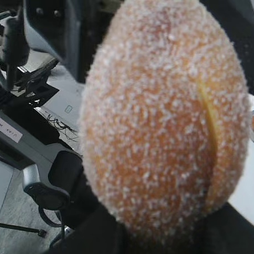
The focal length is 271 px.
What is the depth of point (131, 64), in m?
0.07
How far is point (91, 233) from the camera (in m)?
0.07
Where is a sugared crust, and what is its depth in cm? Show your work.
Pixel: (163, 116)
Edge pixels: (79, 127), (250, 127)
Apparent size = 250 - 79 = 171 px
True size: about 4.8 cm
Depth = focal length * true size / apparent size = 271 * 4.8 / 171 = 7.6 cm
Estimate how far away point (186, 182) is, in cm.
7.2
